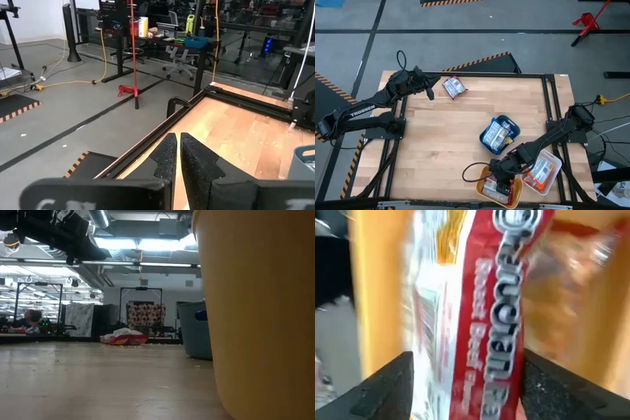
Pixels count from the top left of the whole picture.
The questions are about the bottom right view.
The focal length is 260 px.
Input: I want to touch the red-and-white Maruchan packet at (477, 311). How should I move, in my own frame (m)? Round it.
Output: 0.00 right; 0.03 up; 0.01 back
